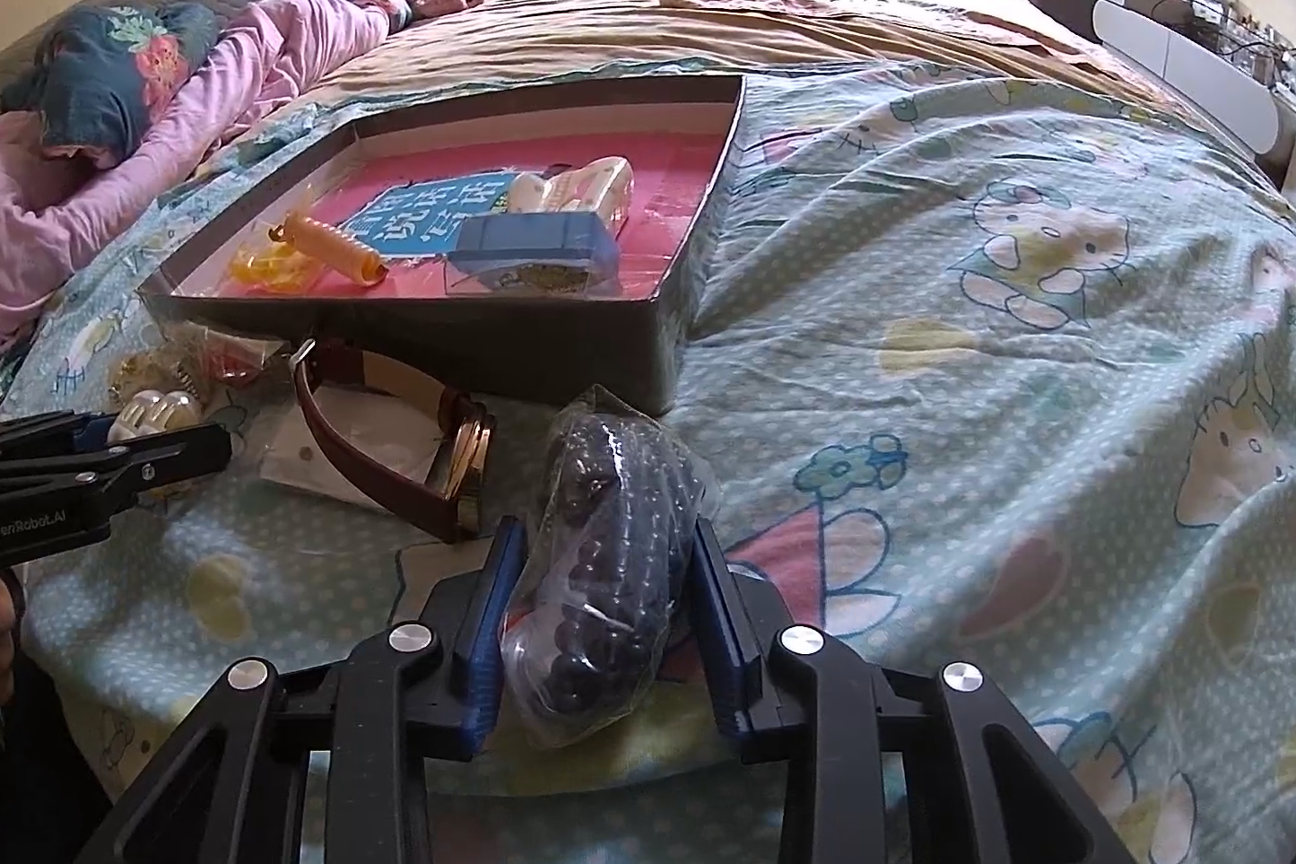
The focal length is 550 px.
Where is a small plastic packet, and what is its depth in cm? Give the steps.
Location: (627, 494)
Endpoints: (528, 557), (680, 593)
Size in the image = sqrt((680 - 528)**2 + (593 - 557)**2) = 156 px
True size ~ 2.9 cm
Distance = focal length * true size / size in the image = 550 * 2.9 / 156 = 10.2 cm
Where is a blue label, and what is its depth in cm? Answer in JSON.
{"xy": [418, 219], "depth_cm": 27.0}
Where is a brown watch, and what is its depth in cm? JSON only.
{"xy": [442, 506], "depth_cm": 12.4}
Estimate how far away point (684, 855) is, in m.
0.07
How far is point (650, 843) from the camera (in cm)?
7.7
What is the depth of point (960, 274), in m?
0.17
